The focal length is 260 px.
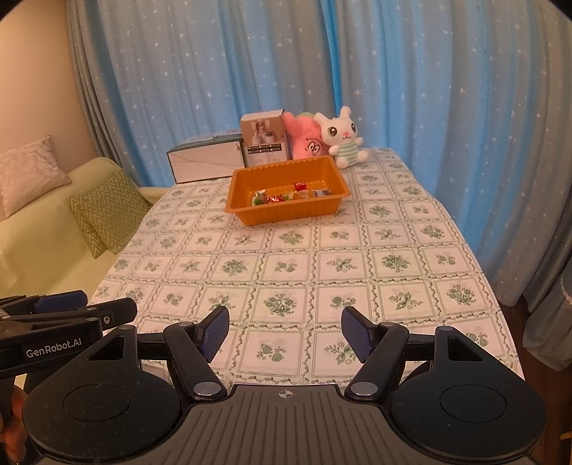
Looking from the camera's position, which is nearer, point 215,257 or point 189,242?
point 215,257

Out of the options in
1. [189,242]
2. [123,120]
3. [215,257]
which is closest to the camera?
[215,257]

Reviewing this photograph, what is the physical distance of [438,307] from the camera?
0.363 meters

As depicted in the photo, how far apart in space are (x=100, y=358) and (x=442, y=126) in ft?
3.706

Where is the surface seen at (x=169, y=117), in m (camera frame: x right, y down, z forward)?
(-0.606, -0.680, 1.193)

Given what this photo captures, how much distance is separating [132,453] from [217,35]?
4.186 feet

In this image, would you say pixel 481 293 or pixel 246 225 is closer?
pixel 481 293

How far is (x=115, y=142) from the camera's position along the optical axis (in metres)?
1.360

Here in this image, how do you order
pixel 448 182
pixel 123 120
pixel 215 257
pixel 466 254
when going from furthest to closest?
pixel 123 120 > pixel 448 182 > pixel 215 257 > pixel 466 254

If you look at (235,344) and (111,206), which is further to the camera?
(111,206)

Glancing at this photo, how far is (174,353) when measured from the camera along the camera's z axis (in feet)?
0.237

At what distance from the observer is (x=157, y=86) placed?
109.3 cm

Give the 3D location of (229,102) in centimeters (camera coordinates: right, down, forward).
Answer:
(-25.0, -65.0, 105.7)

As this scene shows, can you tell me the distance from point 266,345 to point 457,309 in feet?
0.990

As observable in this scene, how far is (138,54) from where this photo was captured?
994 mm

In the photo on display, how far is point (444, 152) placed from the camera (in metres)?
0.891

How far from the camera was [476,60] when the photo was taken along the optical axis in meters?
0.570

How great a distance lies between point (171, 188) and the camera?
2.864 feet

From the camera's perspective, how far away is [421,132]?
0.877 metres

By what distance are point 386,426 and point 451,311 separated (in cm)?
39.4

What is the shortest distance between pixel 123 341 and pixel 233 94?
121.3cm

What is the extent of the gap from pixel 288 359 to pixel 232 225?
377 mm

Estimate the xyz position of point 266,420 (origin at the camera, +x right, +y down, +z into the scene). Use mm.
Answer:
(-4, 36, 47)
